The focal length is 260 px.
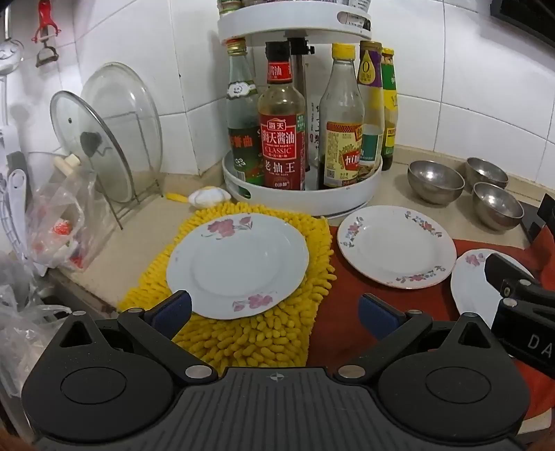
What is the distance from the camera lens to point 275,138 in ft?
1.043

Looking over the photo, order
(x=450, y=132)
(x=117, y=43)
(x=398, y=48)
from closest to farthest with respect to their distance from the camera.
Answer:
(x=117, y=43) < (x=398, y=48) < (x=450, y=132)

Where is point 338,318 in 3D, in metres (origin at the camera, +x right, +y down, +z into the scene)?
(0.066, 0.088, 0.261)

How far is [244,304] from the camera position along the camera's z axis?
0.258 metres

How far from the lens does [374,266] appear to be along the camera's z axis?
0.305 m

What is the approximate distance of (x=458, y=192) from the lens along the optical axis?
0.364 m

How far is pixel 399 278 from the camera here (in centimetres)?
28.2

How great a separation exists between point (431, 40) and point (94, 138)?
67.0 cm

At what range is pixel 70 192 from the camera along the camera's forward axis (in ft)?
0.984

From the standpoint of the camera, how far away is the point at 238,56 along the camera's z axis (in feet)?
0.975

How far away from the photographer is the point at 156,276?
30.3 cm

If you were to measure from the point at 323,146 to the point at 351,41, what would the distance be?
19.5cm

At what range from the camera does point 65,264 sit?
0.310 meters

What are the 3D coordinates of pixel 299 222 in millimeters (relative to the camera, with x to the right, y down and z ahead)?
(33, -20, 359)

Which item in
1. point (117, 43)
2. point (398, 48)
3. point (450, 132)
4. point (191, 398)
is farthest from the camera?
point (450, 132)

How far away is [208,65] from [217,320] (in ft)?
1.385

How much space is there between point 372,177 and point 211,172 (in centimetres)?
28.7

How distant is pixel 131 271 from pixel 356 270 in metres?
0.306

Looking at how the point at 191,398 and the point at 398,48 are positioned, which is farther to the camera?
the point at 398,48

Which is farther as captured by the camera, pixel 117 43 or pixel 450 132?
pixel 450 132

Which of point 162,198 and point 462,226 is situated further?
point 162,198

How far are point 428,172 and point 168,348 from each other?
1.691 feet

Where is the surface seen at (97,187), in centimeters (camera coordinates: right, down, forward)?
(-29.1, -8.0, 34.6)
